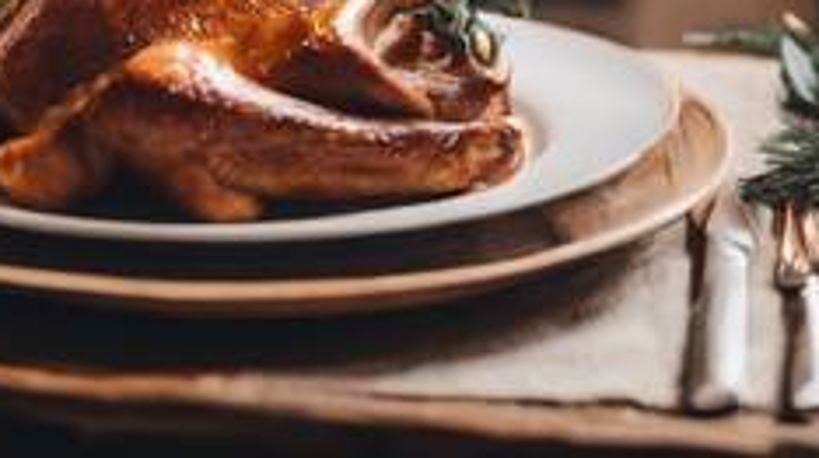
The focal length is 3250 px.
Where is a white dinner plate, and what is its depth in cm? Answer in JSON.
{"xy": [554, 106], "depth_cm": 119.9}
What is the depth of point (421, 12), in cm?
114.3
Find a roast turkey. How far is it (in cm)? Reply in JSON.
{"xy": [232, 78], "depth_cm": 108.2}
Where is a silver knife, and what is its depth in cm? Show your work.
Position in the image: (722, 309)
Edges: (712, 410), (733, 190)
Size in the image = √((733 − 712)² + (410 − 190)²) = 221 px
Actual size ≈ 7.1 cm
Distance from the camera = focal length × actual size ÷ size in the image = 3250 × 7.1 ÷ 221 = 104.4 cm
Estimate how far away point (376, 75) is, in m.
1.092
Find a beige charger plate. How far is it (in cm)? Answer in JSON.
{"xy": [208, 267], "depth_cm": 105.0}
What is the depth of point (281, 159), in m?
1.072
